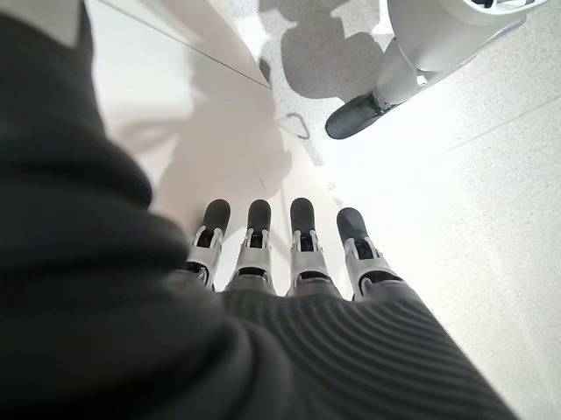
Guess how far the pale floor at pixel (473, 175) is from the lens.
Approximately 52.8 centimetres.
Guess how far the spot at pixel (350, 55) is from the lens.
Approximately 52.5 centimetres.
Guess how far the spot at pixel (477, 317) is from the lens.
Approximately 60.9 centimetres.
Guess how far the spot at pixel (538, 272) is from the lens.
Approximately 54.5 centimetres.
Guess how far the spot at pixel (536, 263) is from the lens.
Approximately 54.2 centimetres.
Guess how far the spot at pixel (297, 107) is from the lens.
Approximately 57.7 centimetres.
